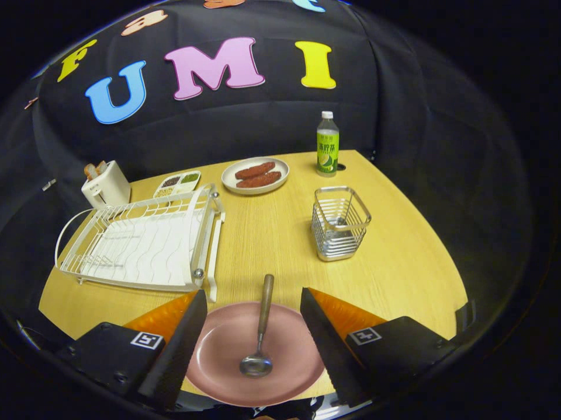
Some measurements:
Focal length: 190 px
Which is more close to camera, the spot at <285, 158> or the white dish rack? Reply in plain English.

The closer one is the white dish rack.

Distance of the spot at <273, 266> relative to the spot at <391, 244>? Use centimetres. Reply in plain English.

~23.7 cm

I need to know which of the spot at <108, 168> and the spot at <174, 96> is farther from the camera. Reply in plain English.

The spot at <174, 96> is further away.

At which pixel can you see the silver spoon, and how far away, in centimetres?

<259, 342>, 19.3 cm

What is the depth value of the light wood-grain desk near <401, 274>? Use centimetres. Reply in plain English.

That's 27.4 cm.

